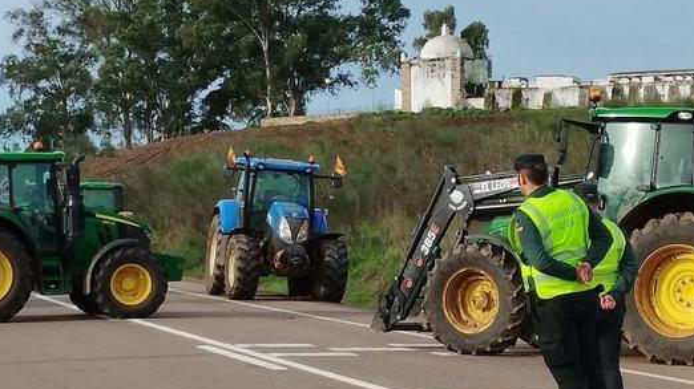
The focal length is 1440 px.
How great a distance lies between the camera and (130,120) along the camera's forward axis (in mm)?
78791

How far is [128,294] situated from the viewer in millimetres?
21266

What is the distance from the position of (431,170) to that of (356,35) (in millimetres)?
41758

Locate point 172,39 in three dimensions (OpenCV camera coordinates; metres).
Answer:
(-9.40, -8.36, 77.04)

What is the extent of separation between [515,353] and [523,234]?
25.1 feet

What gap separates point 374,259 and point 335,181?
5.86 meters

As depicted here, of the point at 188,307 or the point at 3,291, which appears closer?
the point at 3,291

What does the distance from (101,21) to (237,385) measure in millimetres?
66873

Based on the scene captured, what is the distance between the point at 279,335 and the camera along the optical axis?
1852cm

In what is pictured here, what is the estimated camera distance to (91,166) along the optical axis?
2651 inches

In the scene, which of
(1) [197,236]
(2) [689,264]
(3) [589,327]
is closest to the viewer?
(3) [589,327]

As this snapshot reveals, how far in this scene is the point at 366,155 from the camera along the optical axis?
42.7 metres

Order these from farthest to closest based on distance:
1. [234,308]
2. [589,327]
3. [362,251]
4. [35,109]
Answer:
[35,109] > [362,251] > [234,308] > [589,327]

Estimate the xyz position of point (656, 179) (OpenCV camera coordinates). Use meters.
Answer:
(3.46, -0.16, 16.15)

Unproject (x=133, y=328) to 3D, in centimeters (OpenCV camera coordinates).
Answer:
(-287, 181, 1936)

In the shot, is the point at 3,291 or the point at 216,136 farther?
the point at 216,136

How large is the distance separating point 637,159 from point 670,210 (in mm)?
686

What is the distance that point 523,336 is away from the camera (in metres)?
16.6

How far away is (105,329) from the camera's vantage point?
62.9ft

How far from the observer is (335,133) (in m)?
59.1

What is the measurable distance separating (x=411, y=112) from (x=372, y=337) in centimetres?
5097

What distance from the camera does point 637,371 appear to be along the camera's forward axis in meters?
14.9

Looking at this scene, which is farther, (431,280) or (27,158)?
(27,158)
